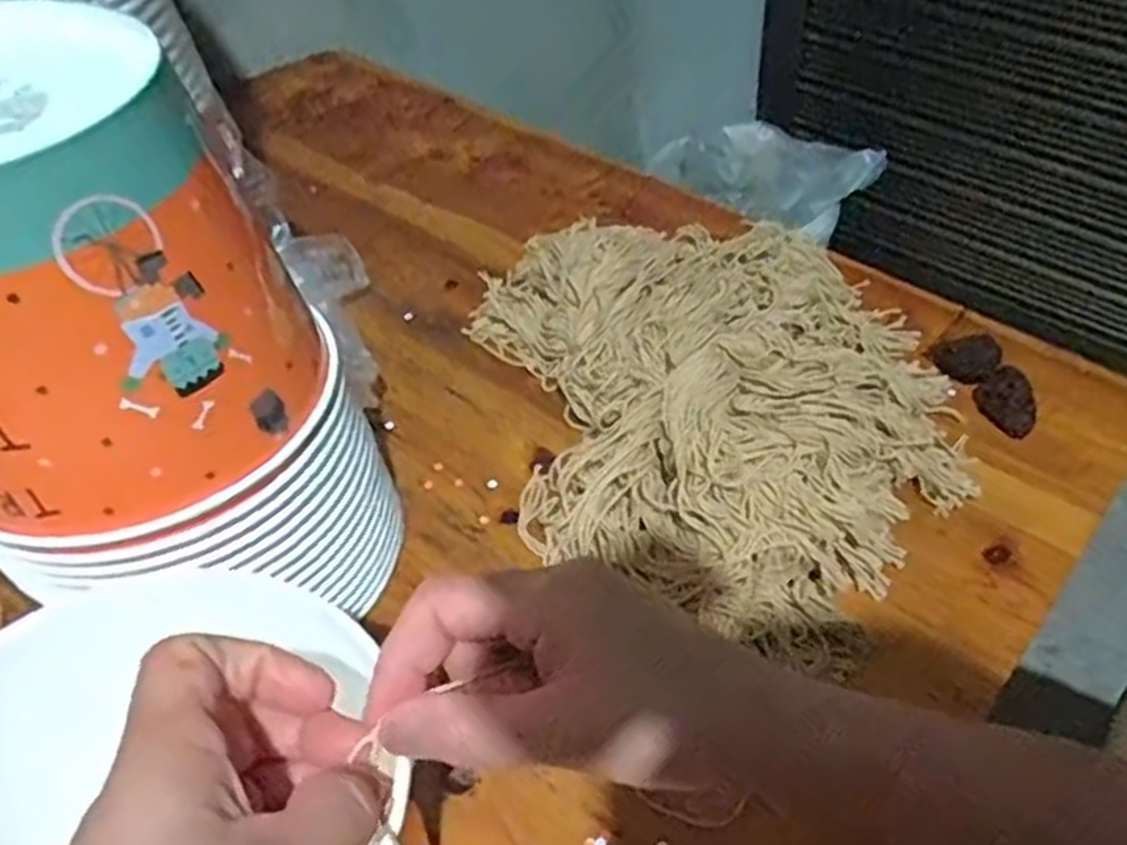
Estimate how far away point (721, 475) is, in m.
0.483
